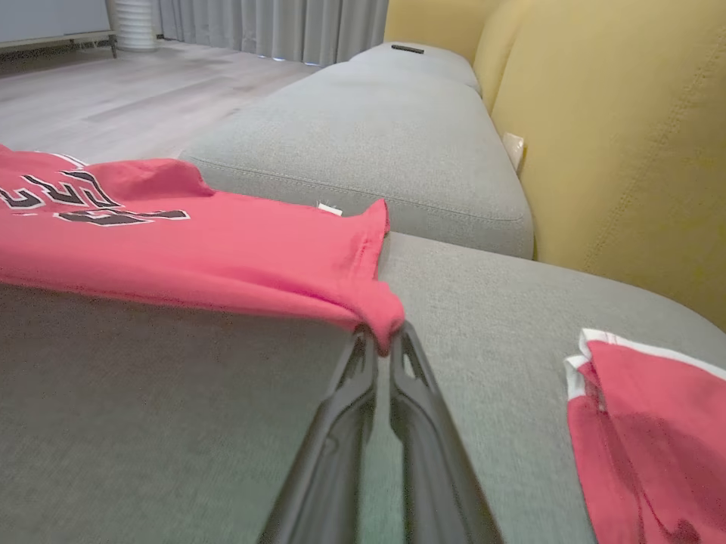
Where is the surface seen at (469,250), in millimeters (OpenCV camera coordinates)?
(102, -21, 357)

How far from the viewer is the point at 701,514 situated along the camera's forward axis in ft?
0.42

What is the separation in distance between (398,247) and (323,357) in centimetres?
15.5

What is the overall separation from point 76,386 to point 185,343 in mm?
49

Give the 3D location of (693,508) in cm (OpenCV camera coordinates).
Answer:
(13.3, 9.5, 13.1)

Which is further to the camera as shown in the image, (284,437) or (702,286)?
(702,286)

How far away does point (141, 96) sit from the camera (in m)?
1.95

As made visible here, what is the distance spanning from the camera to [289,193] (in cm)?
52.9

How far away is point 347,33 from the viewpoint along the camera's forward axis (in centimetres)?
331.4

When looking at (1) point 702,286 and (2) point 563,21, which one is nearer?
(1) point 702,286

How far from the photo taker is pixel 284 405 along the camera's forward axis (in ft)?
0.57

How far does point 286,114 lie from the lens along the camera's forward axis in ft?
2.18

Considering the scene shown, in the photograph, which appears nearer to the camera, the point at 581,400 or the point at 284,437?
the point at 284,437

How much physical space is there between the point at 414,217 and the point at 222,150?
0.949 feet

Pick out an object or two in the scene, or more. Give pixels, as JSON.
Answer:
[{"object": "garment", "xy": [158, 242]}]

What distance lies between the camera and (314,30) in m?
3.34

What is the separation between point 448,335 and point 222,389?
0.14 metres

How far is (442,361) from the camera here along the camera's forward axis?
0.21 meters
